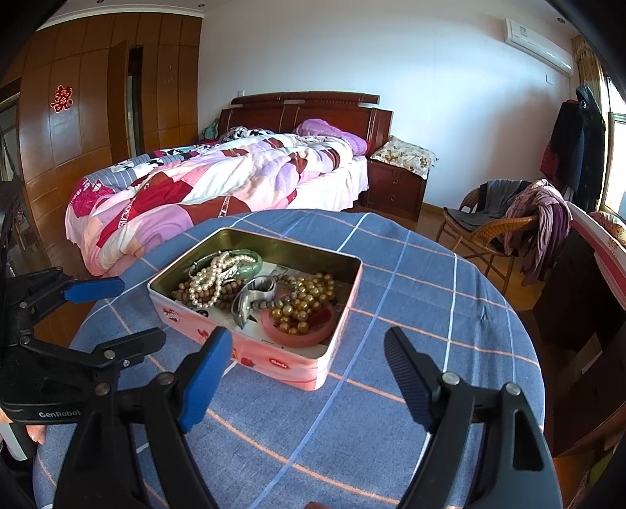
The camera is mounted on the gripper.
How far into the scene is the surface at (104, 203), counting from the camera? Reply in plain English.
I'd say 72.8 centimeters.
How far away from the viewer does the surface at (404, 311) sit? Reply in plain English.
Its depth is about 26.0 centimeters.
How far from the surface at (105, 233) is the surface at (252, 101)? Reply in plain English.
It comes to 241.9 centimeters.
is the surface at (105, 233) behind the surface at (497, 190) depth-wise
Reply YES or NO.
NO
